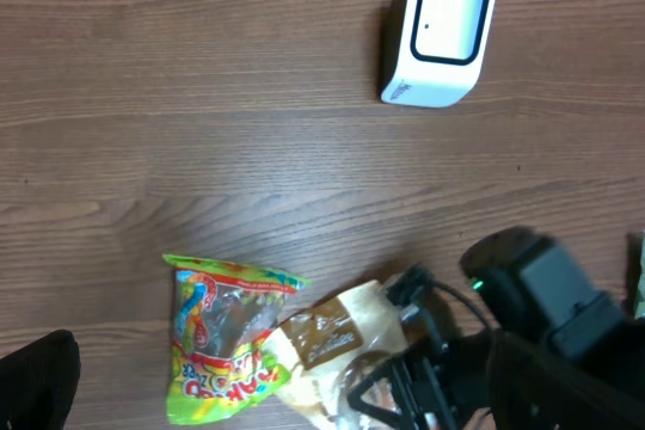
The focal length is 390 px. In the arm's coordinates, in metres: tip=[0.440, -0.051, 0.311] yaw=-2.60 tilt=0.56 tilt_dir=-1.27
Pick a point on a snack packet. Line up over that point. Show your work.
Snack packet: at (232, 294)
Spot straight below the gripper: (233, 274)
Gap right in the picture ≈ -0.001 m
Gap up in the picture ≈ -0.018 m
Picture right, in the arm's axes = (cos(yaw), sin(yaw)) = (cos(-2.60), sin(-2.60)) = (-0.857, -0.516)
Picture up, in the arm's axes = (-sin(yaw), cos(yaw)) = (0.516, -0.857)
Move = gap right × picture right + gap up × picture up = -0.001 × (-0.857, -0.516) + (-0.018) × (0.516, -0.857) = (-0.008, 0.016) m
Target = tip + move = (0.440, -0.051) + (-0.008, 0.016) = (0.432, -0.035) m
Length of the move = √((-0.008)² + 0.016²) = 0.018 m
Lined up before the move (within 0.02 m)? 0.018 < 0.02, so yes
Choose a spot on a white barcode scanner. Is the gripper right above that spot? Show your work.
White barcode scanner: at (436, 29)
Spot straight below the gripper: (233, 274)
Gap right in the picture ≈ 0.191 m
Gap up in the picture ≈ 0.240 m
Picture right, in the arm's axes = (cos(yaw), sin(yaw)) = (cos(-2.60), sin(-2.60)) = (-0.857, -0.516)
Picture up, in the arm's axes = (-sin(yaw), cos(yaw)) = (0.516, -0.857)
Move = gap right × picture right + gap up × picture up = 0.191 × (-0.857, -0.516) + 0.240 × (0.516, -0.857) = (-0.040, -0.304) m
Target = tip + move = (0.440, -0.051) + (-0.040, -0.304) = (0.400, -0.355) m
Length of the move = √((-0.040)² + (-0.304)²) = 0.307 m
Lined up (within 0.02 m)? 0.307 ≥ 0.02, so no
